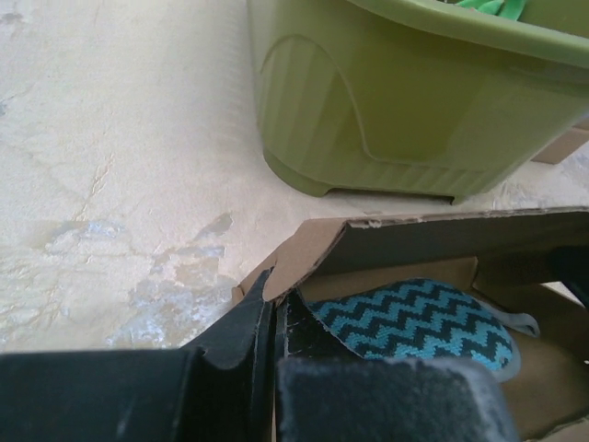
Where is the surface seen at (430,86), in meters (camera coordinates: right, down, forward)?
(0.073, -0.077, 0.199)

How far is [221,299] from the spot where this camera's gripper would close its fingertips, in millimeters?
99

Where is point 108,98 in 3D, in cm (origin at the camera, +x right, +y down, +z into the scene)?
(-16.5, -10.7, 30.5)

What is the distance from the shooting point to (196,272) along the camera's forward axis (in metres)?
0.240

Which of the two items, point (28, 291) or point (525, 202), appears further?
point (525, 202)

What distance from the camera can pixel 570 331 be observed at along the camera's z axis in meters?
0.240

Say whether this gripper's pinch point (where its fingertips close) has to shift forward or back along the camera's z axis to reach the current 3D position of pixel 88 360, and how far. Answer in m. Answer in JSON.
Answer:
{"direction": "back", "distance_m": 0.115}

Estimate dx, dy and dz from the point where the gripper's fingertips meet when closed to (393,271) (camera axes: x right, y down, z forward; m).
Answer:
(0.062, 0.003, 0.059)

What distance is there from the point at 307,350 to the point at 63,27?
0.412 m

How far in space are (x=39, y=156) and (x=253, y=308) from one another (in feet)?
0.800

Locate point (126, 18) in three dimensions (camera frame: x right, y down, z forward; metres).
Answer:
(-0.184, -0.216, 0.374)

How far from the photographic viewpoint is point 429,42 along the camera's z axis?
17.4cm

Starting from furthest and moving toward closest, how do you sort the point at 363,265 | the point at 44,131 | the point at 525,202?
1. the point at 525,202
2. the point at 44,131
3. the point at 363,265

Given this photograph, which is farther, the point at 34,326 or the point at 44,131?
the point at 44,131

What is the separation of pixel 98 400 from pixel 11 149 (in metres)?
0.300

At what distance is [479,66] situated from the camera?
18.9cm

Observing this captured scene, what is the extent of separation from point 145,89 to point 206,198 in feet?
0.433

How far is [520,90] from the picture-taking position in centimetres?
20.9

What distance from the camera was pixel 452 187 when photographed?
301 mm

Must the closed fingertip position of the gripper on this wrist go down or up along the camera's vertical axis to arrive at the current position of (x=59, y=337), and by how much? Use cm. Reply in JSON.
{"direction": "down", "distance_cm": 3.9}

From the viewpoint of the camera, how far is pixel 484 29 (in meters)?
0.166

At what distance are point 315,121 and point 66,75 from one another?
0.767ft

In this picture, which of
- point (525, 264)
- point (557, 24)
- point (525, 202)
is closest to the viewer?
point (525, 264)

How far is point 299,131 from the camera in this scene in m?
0.245

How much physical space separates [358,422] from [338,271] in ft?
0.510

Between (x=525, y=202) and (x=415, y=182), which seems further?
(x=525, y=202)

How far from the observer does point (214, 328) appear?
0.091m
